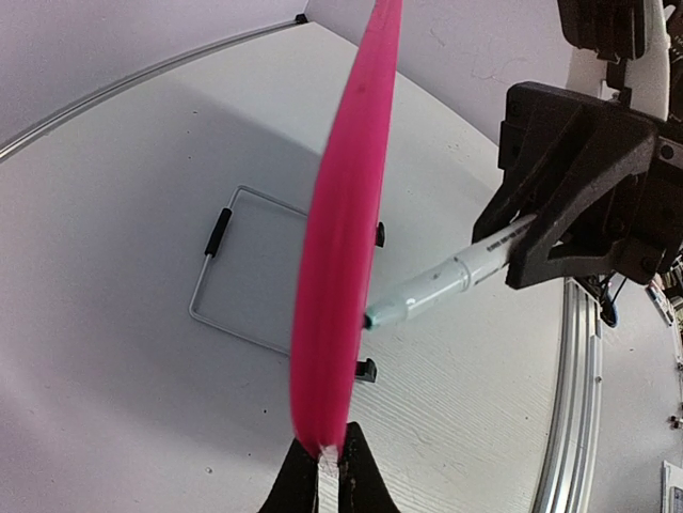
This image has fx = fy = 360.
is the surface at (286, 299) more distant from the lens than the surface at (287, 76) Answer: nope
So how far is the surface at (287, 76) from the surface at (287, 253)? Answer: 34.4 cm
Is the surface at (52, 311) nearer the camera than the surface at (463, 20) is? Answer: yep
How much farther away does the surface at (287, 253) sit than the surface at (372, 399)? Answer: 5.0 cm
